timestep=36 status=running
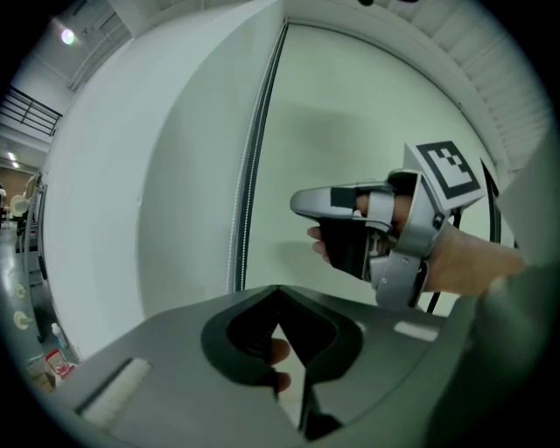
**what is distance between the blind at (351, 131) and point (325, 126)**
about 9.4 centimeters

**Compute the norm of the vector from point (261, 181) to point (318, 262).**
about 26.9 centimeters

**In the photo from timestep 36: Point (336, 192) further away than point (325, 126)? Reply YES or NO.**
NO

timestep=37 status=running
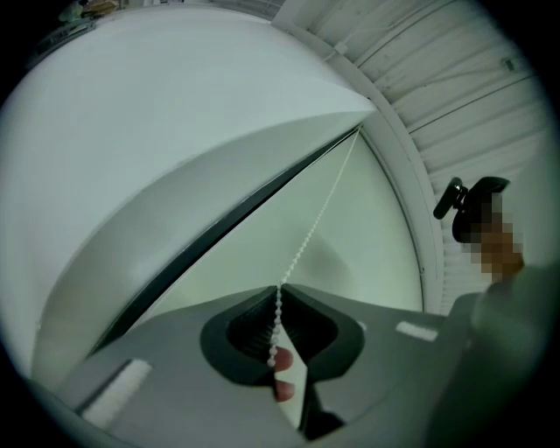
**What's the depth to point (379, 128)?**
about 68.2 centimeters

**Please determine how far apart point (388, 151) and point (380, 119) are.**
about 24.3 centimeters

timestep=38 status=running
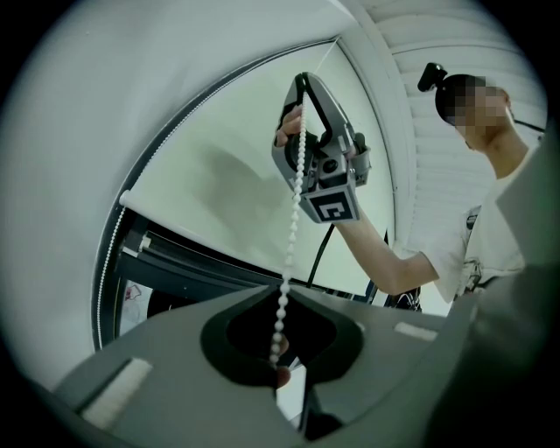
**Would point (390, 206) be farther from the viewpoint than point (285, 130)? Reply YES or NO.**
YES

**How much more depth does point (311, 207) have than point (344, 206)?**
about 2.3 centimeters

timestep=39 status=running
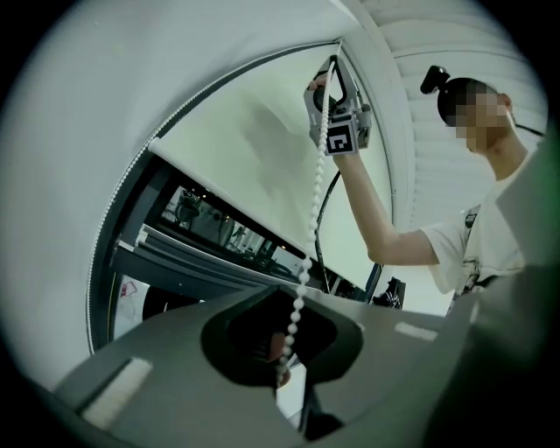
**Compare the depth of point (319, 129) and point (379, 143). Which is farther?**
point (379, 143)

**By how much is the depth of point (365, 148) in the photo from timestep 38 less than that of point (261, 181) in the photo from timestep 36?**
20.7 centimeters

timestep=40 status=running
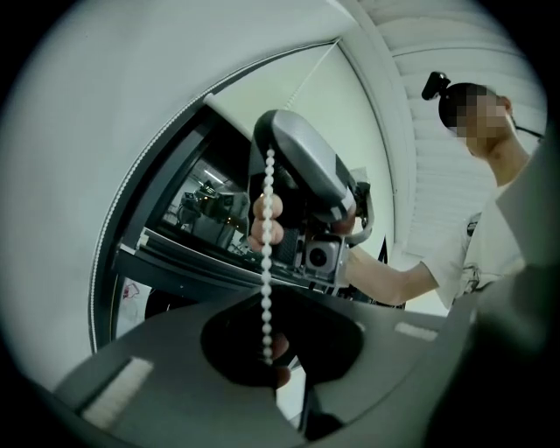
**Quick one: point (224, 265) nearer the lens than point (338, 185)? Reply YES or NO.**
NO

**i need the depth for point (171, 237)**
about 21.9 centimeters

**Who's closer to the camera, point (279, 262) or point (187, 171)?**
point (279, 262)

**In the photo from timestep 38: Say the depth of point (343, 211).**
about 15.0 centimeters

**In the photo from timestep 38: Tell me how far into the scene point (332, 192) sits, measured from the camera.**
about 13.7 centimeters

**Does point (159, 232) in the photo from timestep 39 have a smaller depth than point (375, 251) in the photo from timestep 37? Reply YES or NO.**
YES

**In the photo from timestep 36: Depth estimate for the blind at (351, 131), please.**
about 36.8 centimeters

